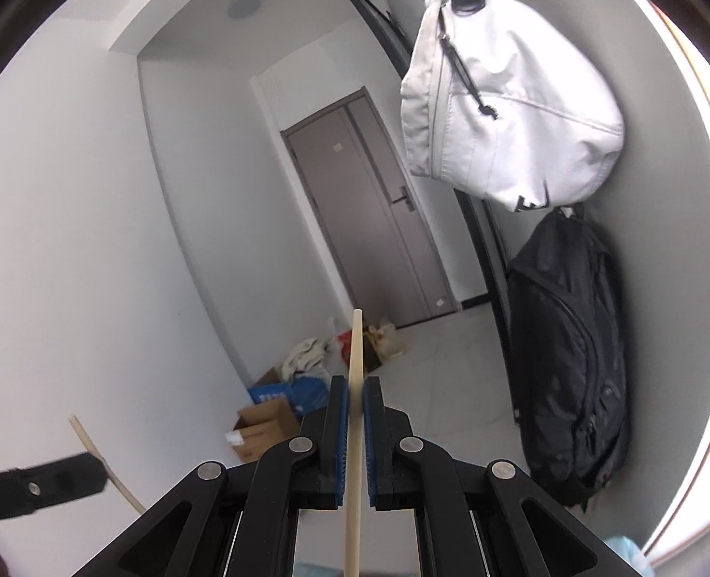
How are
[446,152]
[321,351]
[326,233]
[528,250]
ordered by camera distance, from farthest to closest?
[326,233] → [321,351] → [528,250] → [446,152]

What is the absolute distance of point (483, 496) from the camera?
0.058 metres

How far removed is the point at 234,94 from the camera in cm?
198.0

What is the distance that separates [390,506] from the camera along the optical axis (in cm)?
6.2

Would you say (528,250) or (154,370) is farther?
(154,370)

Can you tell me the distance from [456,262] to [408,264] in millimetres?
393

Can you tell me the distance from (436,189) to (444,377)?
4.683 feet

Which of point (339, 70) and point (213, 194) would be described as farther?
point (339, 70)

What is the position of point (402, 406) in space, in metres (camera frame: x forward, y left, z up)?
(1.380, -0.234, -0.579)

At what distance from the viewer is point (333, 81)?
214.3cm

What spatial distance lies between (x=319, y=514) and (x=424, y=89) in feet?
3.878

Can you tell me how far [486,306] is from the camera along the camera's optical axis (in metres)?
2.190

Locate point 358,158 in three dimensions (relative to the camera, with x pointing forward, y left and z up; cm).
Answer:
(229.4, -2.5, 107.1)

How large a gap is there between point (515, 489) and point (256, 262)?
1802 millimetres

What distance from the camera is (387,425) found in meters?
0.087

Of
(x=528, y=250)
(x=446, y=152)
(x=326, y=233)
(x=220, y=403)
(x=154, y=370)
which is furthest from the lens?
(x=326, y=233)

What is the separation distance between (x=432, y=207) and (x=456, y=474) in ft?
7.657

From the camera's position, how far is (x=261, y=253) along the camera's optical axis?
180.5 cm

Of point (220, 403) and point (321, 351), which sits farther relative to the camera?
point (321, 351)

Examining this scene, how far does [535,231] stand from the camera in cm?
37.5

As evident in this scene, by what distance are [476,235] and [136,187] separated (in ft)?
4.509

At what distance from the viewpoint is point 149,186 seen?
1.078 meters

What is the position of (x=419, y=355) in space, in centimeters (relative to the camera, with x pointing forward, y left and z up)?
(186.2, -41.8, -43.3)
